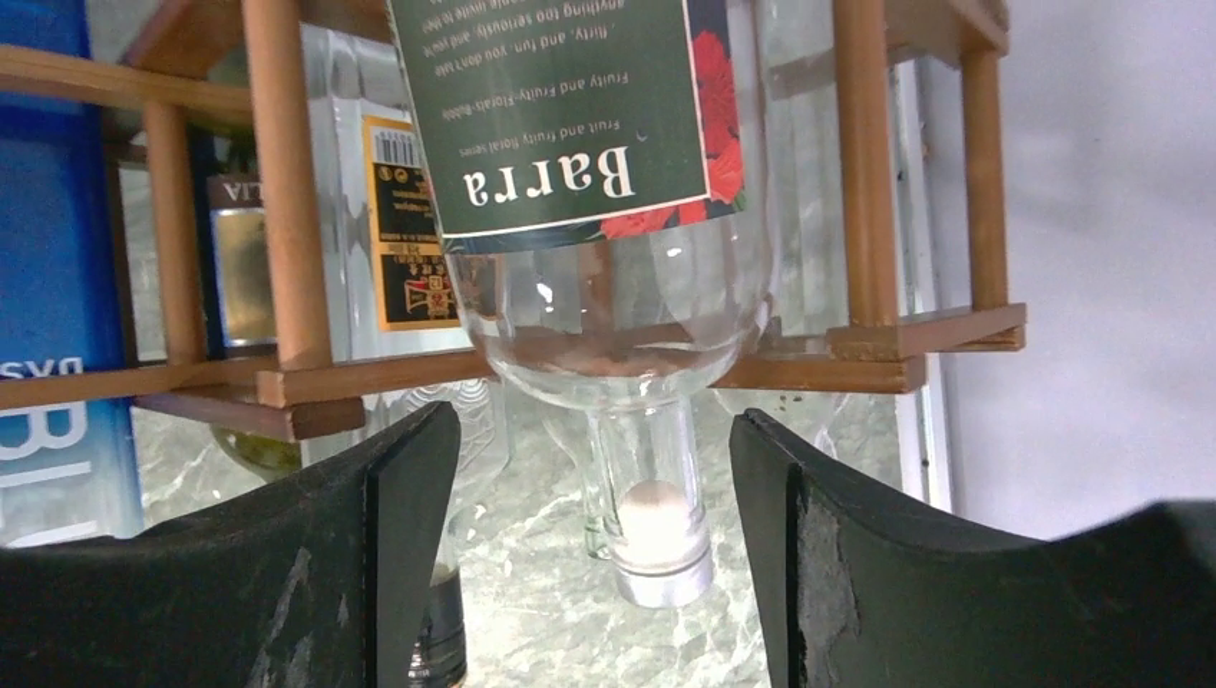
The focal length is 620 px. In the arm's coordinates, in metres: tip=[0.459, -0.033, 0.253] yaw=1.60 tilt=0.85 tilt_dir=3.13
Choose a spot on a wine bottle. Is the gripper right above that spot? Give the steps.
Wine bottle: at (617, 307)
Going straight down, the gripper lands at: (597, 362)
Error right in the image ≈ 0.005 m
Error up in the image ≈ 0.027 m
Image right, in the arm's axes = (cos(yaw), sin(yaw)) = (cos(1.60), sin(1.60)) = (-0.029, 1.000)
Image up, in the arm's axes = (-sin(yaw), cos(yaw)) = (-1.000, -0.029)
Move = error right * image right + error up * image up = 0.005 * (-0.029, 1.000) + 0.027 * (-1.000, -0.029) = (-0.027, 0.004) m
Goal = tip + move = (0.459, -0.033) + (-0.027, 0.004) = (0.432, -0.029) m
Distance to move = sqrt((-0.027)^2 + 0.004^2) = 0.027 m
Lined up (within 0.02 m)? 0.027 >= 0.02, so no
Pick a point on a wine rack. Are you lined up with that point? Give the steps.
Wine rack: at (278, 187)
Going straight down, the gripper lands at: (597, 362)
Error right in the image ≈ -0.080 m
Error up in the image ≈ 0.057 m
Image right, in the arm's axes = (cos(yaw), sin(yaw)) = (cos(1.60), sin(1.60)) = (-0.029, 1.000)
Image up, in the arm's axes = (-sin(yaw), cos(yaw)) = (-1.000, -0.029)
Move = error right * image right + error up * image up = -0.080 * (-0.029, 1.000) + 0.057 * (-1.000, -0.029) = (-0.055, -0.082) m
Goal = tip + move = (0.459, -0.033) + (-0.055, -0.082) = (0.404, -0.115) m
Distance to move = sqrt((-0.055)^2 + (-0.082)^2) = 0.099 m
Lined up (within 0.02 m)? 0.099 >= 0.02, so no
